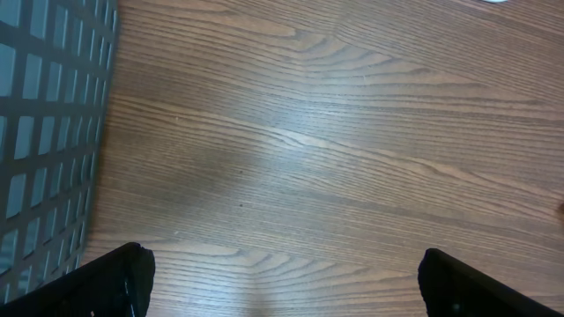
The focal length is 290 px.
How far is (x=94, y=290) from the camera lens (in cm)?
7.1

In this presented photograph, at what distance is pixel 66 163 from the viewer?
236 millimetres

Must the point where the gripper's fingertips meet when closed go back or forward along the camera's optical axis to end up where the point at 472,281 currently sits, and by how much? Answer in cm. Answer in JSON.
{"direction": "back", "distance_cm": 2.5}

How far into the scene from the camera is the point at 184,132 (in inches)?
13.44

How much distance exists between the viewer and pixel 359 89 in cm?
36.6

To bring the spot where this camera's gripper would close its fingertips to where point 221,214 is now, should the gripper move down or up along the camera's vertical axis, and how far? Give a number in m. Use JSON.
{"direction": "down", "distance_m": 0.035}

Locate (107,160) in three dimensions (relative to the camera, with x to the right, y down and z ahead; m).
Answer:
(-0.207, 0.001, 0.333)

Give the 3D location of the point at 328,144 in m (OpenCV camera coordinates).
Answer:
(0.057, -0.019, 0.369)

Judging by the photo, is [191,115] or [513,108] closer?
[191,115]

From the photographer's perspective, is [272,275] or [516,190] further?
[516,190]

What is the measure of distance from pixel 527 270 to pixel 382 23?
1.440ft

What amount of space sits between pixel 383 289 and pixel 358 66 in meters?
0.312

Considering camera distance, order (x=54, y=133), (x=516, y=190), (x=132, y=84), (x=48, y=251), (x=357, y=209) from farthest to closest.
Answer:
(x=516, y=190)
(x=357, y=209)
(x=132, y=84)
(x=48, y=251)
(x=54, y=133)

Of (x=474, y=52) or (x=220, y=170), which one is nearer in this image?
(x=220, y=170)

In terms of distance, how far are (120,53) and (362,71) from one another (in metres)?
0.289

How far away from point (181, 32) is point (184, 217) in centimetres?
22.1

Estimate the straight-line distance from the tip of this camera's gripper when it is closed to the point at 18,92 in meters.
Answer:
0.178

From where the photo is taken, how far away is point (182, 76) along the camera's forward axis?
0.333 meters

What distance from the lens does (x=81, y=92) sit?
0.238m

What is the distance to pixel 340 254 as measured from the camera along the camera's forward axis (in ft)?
1.283

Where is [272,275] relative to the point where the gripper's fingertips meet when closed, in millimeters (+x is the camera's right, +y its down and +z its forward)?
(-14, 120, 285)

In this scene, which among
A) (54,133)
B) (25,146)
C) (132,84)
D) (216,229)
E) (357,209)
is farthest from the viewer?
(357,209)

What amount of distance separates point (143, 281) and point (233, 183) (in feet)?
0.862

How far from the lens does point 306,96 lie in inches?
14.06

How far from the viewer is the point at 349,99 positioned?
366 millimetres

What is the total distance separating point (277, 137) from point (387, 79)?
0.162 metres

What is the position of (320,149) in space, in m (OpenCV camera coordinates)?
(0.047, -0.013, 0.368)
